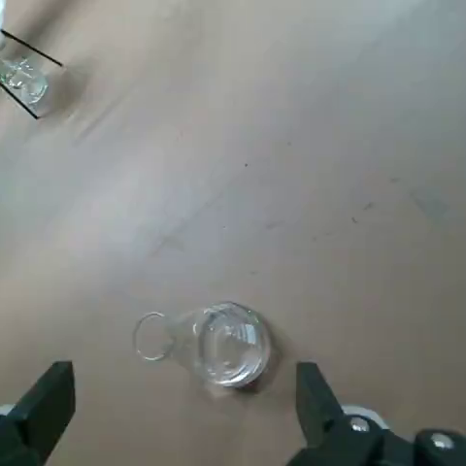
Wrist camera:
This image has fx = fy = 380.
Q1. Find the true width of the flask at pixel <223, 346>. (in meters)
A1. 0.080 m

